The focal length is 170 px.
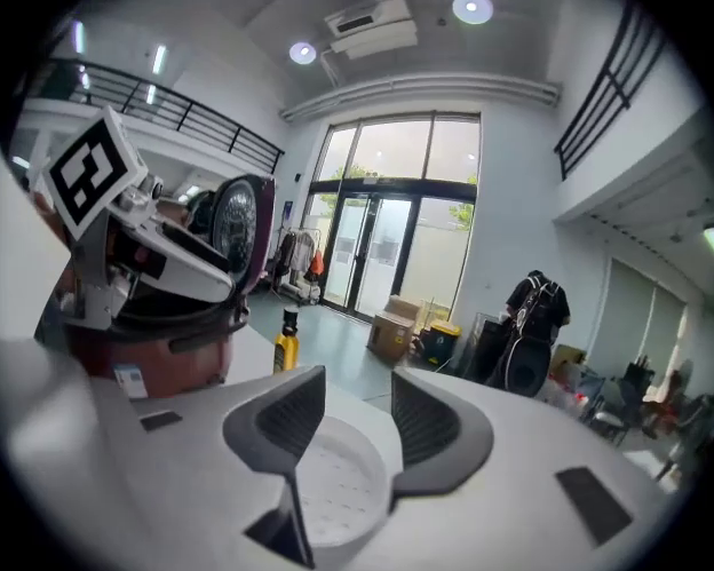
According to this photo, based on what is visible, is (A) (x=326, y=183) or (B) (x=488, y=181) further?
(A) (x=326, y=183)

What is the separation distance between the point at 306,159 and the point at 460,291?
166.52 inches

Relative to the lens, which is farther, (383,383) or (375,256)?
(375,256)

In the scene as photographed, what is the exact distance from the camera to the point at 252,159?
3307 millimetres

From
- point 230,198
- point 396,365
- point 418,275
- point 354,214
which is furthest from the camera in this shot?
point 354,214

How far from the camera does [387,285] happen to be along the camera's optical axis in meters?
2.981

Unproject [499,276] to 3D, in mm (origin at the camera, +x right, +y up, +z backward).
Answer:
(1898, 120, -1920)

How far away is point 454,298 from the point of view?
2.428 m

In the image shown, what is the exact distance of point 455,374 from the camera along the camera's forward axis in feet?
5.959

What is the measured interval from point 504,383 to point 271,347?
169.9 cm

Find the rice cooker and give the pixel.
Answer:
(163, 350)

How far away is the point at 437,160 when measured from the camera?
96.82 inches

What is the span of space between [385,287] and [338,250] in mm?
1238

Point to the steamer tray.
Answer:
(333, 482)

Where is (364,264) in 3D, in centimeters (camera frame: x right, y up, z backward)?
(13.7, 38.0, -315.8)

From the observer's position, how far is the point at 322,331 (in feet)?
8.165

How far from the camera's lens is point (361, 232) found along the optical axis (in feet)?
10.402

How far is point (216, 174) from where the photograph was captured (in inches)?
104.72

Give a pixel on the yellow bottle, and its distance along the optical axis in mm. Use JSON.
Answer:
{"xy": [287, 343], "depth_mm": 353}

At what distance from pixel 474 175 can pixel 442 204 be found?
740 mm
